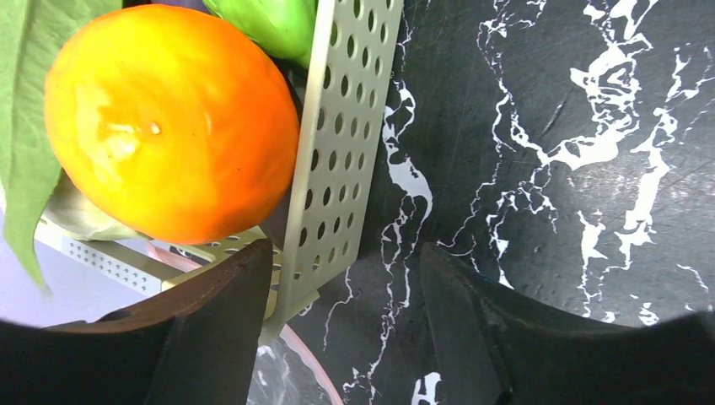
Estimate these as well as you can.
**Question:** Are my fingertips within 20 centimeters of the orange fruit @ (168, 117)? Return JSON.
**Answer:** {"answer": true}

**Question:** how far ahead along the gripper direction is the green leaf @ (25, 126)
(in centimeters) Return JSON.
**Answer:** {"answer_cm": 3}

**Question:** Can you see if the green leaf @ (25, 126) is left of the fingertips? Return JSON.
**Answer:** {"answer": true}

